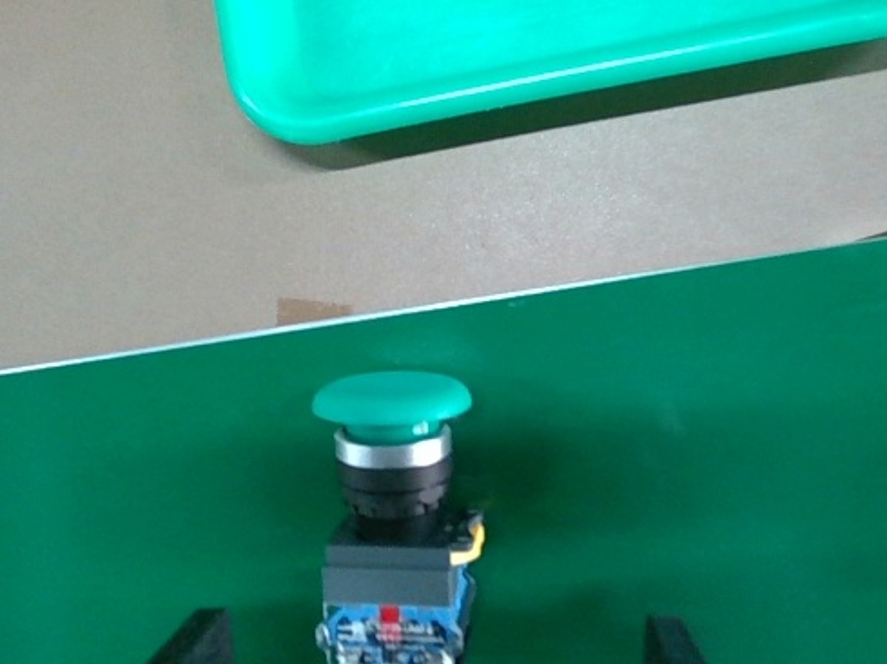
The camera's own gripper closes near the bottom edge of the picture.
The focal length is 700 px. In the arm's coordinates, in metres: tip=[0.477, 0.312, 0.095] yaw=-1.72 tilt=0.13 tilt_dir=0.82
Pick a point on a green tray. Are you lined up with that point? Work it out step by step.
Green tray: pixel (354, 37)
Spot straight below the gripper: (445, 630)
Error right in the picture ≈ -0.047 m
Error up in the picture ≈ 0.182 m
Picture right, in the arm's axes = (cos(yaw), sin(yaw)) = (cos(-1.72), sin(-1.72)) = (-0.149, -0.989)
Picture up, in the arm's axes = (-sin(yaw), cos(yaw)) = (0.989, -0.149)
Move = error right × picture right + error up × picture up = -0.047 × (-0.149, -0.989) + 0.182 × (0.989, -0.149) = (0.187, 0.019) m
New position = tip + move = (0.477, 0.312) + (0.187, 0.019) = (0.664, 0.331) m
Distance to move = √(0.187² + 0.019²) = 0.188 m
Lined up (within 0.02 m)? 0.188 ≥ 0.02, so no
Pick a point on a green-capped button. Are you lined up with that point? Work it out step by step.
Green-capped button: pixel (383, 409)
Spot straight below the gripper: (445, 630)
Error right in the picture ≈ -0.018 m
Error up in the picture ≈ 0.051 m
Picture right, in the arm's axes = (cos(yaw), sin(yaw)) = (cos(-1.72), sin(-1.72)) = (-0.149, -0.989)
Picture up, in the arm's axes = (-sin(yaw), cos(yaw)) = (0.989, -0.149)
Move = error right × picture right + error up × picture up = -0.018 × (-0.149, -0.989) + 0.051 × (0.989, -0.149) = (0.053, 0.010) m
New position = tip + move = (0.477, 0.312) + (0.053, 0.010) = (0.530, 0.322) m
Distance to move = √(0.053² + 0.010²) = 0.054 m
Lined up (within 0.02 m)? 0.054 ≥ 0.02, so no
